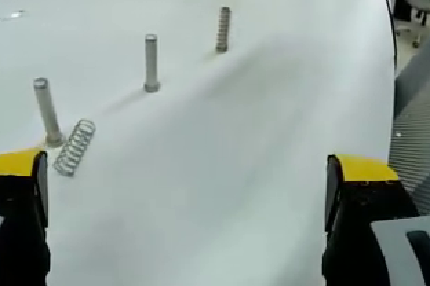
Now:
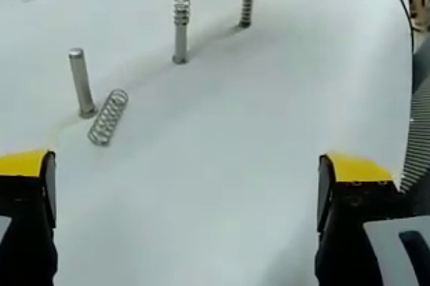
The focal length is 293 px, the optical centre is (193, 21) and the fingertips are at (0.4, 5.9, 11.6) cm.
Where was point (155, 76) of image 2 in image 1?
[126, 104]
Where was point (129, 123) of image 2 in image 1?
[97, 153]
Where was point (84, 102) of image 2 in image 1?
[51, 131]
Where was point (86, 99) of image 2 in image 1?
[53, 128]
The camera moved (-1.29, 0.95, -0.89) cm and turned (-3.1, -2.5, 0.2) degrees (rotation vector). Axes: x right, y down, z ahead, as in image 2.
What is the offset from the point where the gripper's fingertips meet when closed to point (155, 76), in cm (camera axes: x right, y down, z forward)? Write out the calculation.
Match in image 1: (126, 104)
Lens distortion: too large to triangulate
Depth ≈ 27.4 cm
Right of the camera ≈ -3.7 cm
Down from the camera ≈ 5.3 cm
Offset = (right, down, depth) - fingertips = (-3.7, 5.3, 27.4) - (0.4, 5.9, 11.6) = (-4.1, -0.6, 15.8) cm
Is that point where the fingertips would close? no
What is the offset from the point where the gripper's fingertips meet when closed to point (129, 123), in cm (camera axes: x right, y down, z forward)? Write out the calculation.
Match in image 1: (97, 153)
Lens distortion: too large to triangulate
Depth ≈ 21.2 cm
Right of the camera ≈ -5.0 cm
Down from the camera ≈ 7.9 cm
Offset = (right, down, depth) - fingertips = (-5.0, 7.9, 21.2) - (0.4, 5.9, 11.6) = (-5.4, 2.0, 9.6) cm
Is that point where the fingertips would close? no
